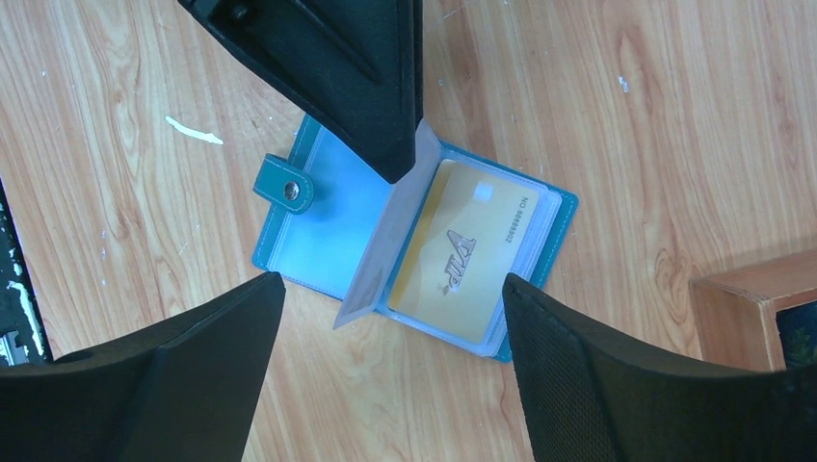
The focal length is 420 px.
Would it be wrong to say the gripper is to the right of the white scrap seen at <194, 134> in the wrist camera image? No
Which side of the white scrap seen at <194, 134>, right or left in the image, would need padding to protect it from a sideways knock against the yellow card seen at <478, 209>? Right
